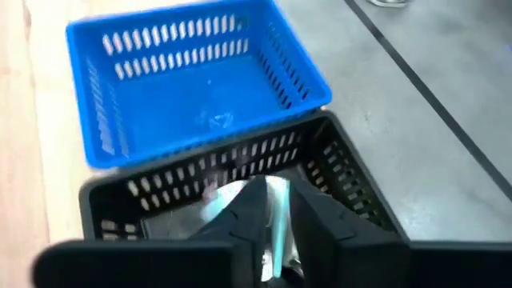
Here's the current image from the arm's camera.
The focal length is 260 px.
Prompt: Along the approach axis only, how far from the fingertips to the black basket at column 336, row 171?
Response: Approximately 2.6 inches.

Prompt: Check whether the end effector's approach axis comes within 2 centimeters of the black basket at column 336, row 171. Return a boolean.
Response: false

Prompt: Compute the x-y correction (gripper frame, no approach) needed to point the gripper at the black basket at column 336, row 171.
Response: 1.8 inches to the right / 1.0 inches down.

